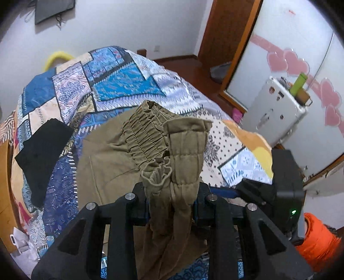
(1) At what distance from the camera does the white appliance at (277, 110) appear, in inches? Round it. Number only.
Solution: 27
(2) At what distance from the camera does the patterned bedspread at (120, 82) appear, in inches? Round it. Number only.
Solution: 16
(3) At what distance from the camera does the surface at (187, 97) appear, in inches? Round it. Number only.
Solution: 19
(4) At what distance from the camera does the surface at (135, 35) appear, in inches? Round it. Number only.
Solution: 46
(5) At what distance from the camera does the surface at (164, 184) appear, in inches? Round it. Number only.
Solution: 3
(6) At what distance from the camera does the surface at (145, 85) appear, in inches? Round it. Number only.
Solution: 19
